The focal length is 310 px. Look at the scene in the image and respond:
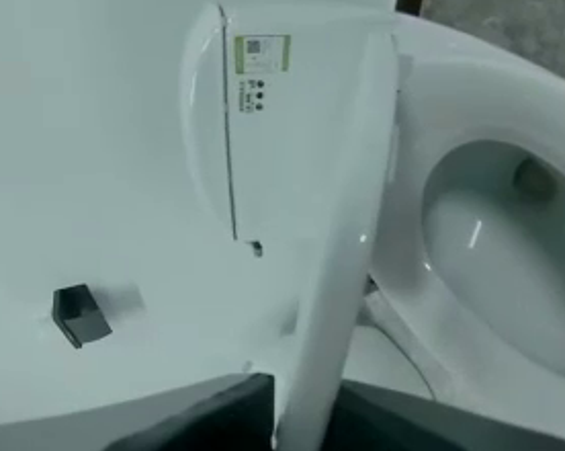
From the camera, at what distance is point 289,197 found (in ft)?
1.71

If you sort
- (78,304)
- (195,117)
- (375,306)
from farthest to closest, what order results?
(375,306) > (78,304) > (195,117)

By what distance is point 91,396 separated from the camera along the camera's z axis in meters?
1.22

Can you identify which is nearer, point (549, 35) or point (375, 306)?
point (549, 35)

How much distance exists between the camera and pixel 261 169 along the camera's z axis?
0.48m

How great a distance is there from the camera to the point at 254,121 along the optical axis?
434 millimetres

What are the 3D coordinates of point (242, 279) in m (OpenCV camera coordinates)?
(-0.147, 0.200, 1.123)

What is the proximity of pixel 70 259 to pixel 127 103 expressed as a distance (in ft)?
1.57

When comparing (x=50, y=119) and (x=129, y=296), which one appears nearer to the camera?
(x=50, y=119)

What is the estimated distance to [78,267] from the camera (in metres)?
0.81

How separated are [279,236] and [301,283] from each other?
0.77m

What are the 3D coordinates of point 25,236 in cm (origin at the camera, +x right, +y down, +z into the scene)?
(-68.0, 3.1, 68.9)

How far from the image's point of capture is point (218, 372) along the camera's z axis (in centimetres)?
148.1

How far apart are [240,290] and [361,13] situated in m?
0.99

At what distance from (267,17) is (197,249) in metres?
0.74

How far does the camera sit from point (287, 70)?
0.39 meters

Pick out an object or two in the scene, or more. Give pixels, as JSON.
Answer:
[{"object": "bowl", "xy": [537, 253]}]

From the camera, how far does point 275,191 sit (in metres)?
0.51
